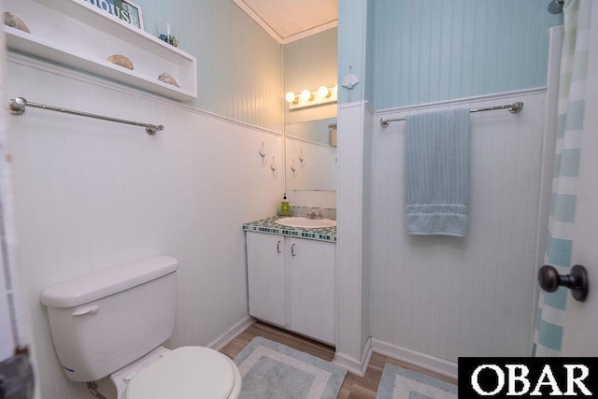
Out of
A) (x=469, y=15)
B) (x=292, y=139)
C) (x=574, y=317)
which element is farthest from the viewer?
(x=292, y=139)

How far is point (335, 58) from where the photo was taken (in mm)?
2059

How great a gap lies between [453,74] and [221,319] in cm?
222

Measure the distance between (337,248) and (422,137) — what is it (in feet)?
2.76

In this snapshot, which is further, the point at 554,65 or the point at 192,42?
the point at 192,42

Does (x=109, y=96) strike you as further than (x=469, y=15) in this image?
No

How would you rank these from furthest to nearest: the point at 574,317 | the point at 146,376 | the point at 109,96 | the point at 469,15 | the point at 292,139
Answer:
the point at 292,139, the point at 469,15, the point at 109,96, the point at 146,376, the point at 574,317

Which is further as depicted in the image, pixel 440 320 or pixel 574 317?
pixel 440 320

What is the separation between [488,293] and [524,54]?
4.33 feet

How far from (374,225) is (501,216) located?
703 mm

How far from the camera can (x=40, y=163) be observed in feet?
3.11

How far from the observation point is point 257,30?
2.01m

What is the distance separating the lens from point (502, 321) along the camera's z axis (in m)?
1.39

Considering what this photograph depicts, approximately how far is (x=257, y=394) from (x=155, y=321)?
726mm

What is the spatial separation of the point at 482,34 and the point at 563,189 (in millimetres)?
1088

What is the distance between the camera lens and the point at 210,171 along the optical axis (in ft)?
5.44

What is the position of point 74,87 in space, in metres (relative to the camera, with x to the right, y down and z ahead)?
(-0.96, -0.48, 1.02)

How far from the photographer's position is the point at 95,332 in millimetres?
964

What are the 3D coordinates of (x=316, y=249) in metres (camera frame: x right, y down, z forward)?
(0.12, 0.35, 1.65)

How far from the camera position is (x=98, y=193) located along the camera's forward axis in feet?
3.64

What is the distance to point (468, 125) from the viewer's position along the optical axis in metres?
1.33

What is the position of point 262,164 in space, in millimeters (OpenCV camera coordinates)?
(-327, -306, 2129)

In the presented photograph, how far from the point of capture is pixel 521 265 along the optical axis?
1.33 meters
